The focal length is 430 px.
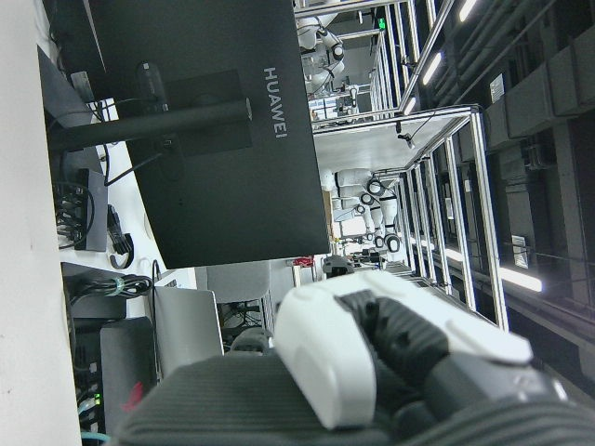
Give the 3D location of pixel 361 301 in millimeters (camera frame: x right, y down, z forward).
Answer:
(15, 19, 107)

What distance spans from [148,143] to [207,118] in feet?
0.548

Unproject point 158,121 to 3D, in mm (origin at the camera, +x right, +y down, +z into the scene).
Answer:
(-204, -153, 628)

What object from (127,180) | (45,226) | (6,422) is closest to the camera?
(6,422)

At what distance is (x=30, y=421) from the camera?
470mm

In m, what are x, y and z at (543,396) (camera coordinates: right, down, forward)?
(0.042, 0.029, 0.074)

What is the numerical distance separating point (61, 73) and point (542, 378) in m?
0.813

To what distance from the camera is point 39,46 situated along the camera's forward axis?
66.9cm

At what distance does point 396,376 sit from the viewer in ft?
0.315

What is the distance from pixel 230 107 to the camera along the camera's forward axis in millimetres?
635

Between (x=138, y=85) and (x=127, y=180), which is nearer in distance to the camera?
(x=138, y=85)

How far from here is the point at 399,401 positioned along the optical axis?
0.092m

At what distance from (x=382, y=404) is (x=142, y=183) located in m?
0.755

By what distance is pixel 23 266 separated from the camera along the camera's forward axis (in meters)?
0.494

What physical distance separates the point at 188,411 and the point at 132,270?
875 millimetres

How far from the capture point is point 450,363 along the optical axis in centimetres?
8.4

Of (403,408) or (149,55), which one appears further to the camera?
(149,55)

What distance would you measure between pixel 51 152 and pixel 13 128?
159mm

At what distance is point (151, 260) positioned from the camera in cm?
99.5

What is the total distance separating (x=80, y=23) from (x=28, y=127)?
0.278m

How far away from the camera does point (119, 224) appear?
33.01 inches

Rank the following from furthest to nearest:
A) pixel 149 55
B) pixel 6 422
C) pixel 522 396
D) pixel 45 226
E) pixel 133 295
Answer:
1. pixel 133 295
2. pixel 149 55
3. pixel 45 226
4. pixel 6 422
5. pixel 522 396

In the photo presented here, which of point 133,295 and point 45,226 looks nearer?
point 45,226
